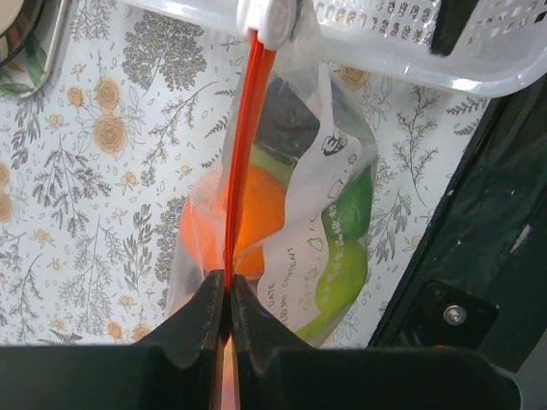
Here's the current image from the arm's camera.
What's the distance between the gripper's fingertips and the white lattice basket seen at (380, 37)? -> 11.4 inches
How far left or right of the fingertips is the orange seen at (250, 254)? -> right 0.4 inches
Side offset from my fingertips to the white slider? -> right 0.4 inches
What's the fingertip-to-target distance if the target is the green apple seen at (344, 276)? -> 4.0 inches
Along the direction of approach, how far does the white slider lie ahead of the tips? -> 0.7 inches
How far forward until the jaws are level with the orange seen at (250, 254)? -> 0.5 inches
